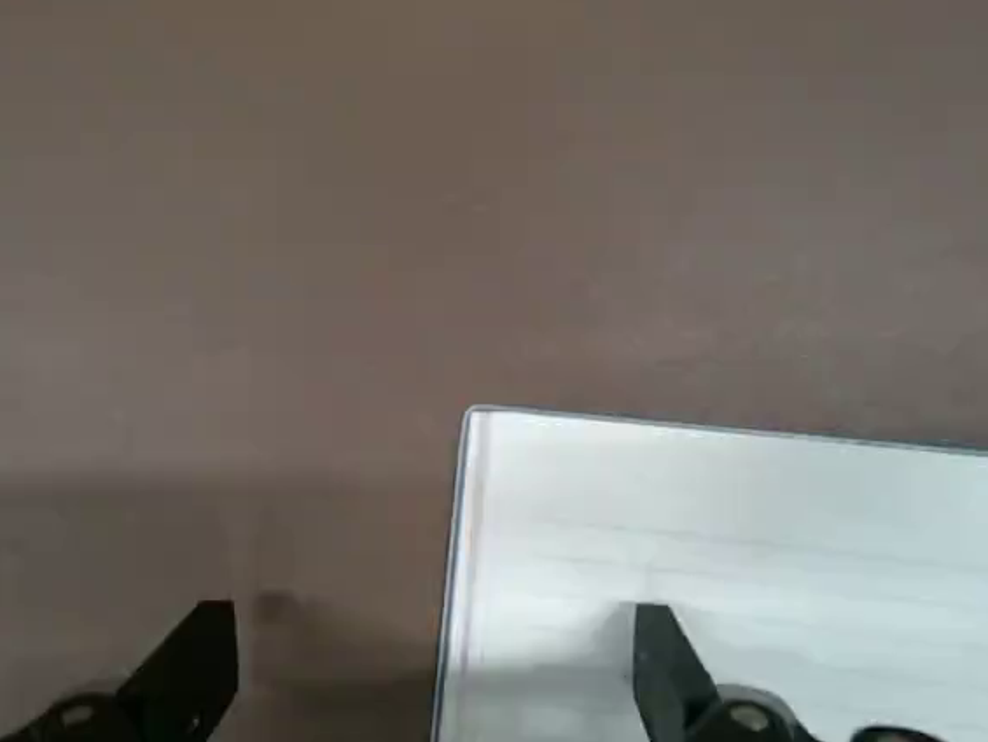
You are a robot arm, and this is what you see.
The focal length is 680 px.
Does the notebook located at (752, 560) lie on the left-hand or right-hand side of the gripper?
right
